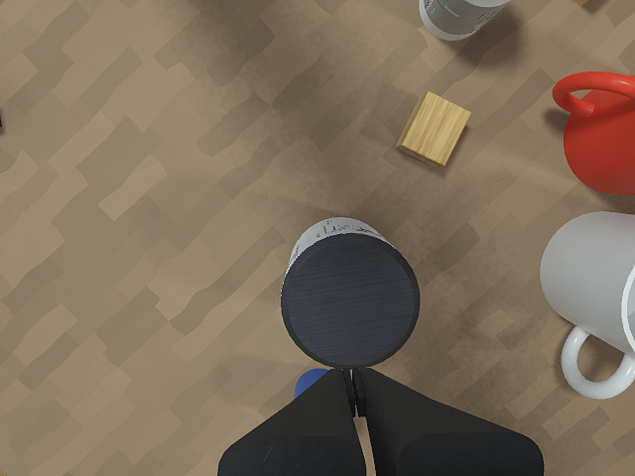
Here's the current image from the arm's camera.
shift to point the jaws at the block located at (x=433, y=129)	0.068 m right; 0.087 m up
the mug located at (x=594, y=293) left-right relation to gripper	right
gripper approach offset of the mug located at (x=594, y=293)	0.156 m
